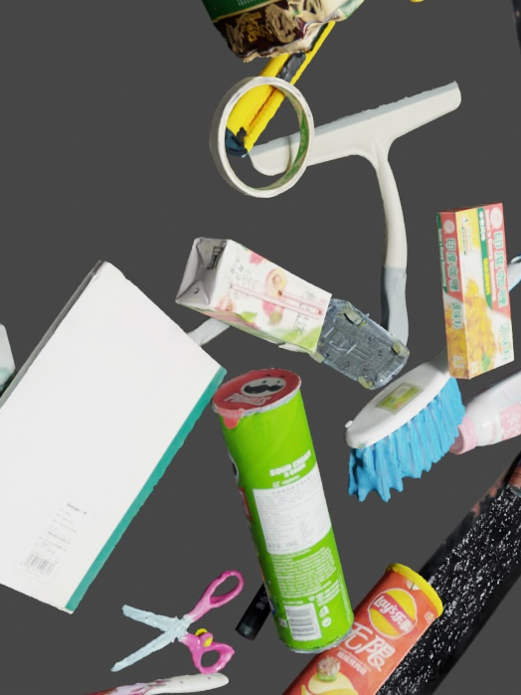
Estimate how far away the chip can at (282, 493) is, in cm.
74.9
